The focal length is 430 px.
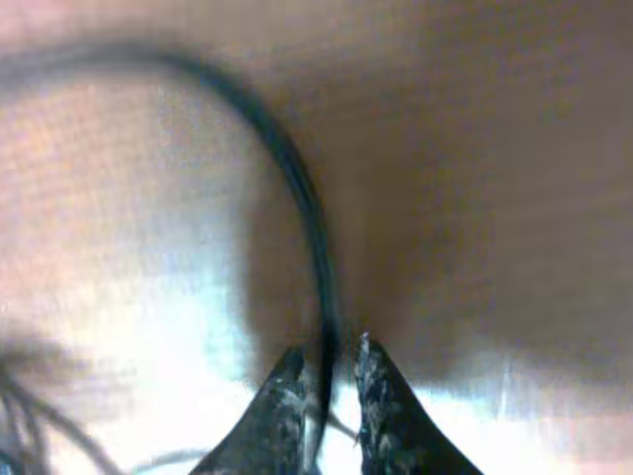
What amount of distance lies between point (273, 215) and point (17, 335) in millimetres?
74

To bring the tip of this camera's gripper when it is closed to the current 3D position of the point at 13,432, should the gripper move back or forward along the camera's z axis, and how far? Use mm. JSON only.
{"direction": "forward", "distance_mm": 20}

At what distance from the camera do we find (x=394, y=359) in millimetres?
95

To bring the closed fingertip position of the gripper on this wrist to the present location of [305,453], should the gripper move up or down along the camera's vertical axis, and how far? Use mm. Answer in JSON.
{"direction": "down", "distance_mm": 17}

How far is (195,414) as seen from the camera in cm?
10.6

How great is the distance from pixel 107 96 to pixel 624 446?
5.33 inches

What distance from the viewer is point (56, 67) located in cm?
9.1

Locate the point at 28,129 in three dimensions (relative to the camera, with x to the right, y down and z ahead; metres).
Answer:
(-0.064, -0.024, 0.095)

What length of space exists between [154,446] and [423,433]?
0.08 m

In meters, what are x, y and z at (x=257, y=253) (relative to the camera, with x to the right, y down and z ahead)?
(-0.013, 0.004, 0.094)

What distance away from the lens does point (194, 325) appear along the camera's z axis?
0.10m

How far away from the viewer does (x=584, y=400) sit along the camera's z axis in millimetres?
91

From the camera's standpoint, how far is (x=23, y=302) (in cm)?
10.5

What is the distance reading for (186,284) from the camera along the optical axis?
9.8cm

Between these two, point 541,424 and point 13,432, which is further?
point 13,432

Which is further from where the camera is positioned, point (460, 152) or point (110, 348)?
point (110, 348)

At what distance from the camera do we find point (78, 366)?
10.7cm

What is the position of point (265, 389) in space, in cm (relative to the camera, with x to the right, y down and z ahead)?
(-0.9, 2.7, 7.6)

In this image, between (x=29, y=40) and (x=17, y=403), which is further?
(x=17, y=403)

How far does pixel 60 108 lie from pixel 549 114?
0.330ft

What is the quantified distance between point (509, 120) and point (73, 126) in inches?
3.57

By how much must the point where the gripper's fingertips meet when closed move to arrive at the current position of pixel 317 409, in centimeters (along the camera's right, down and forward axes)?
(-0.1, 0.6, 0.6)

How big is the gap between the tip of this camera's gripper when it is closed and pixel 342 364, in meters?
0.008

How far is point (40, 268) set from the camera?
102 millimetres

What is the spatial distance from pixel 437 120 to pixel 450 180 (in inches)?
0.47
